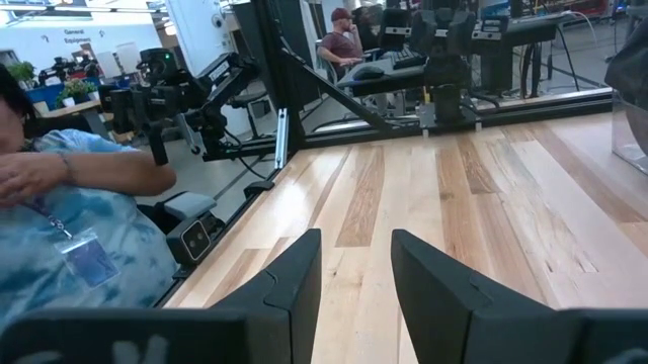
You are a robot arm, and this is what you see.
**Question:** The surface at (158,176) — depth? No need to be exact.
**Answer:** I'd say 0.69m.

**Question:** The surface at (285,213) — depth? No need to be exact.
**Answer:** I'd say 0.53m.

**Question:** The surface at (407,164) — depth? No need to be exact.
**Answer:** I'd say 0.60m.

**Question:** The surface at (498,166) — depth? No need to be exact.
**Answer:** I'd say 0.52m.

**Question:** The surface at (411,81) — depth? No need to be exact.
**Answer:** I'd say 1.18m.

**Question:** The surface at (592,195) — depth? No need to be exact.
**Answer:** I'd say 0.40m.

